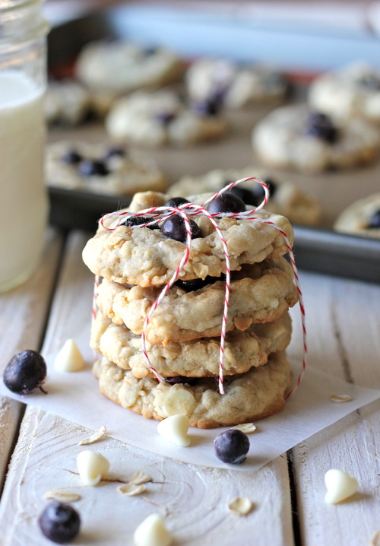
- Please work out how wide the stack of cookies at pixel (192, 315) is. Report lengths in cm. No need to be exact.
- I'd put it at 7 cm.
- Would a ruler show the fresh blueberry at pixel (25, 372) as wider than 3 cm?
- Nope.
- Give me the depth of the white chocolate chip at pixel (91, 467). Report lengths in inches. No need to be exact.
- It's about 14 in away.
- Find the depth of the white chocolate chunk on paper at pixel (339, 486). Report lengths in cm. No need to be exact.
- Its depth is about 35 cm.
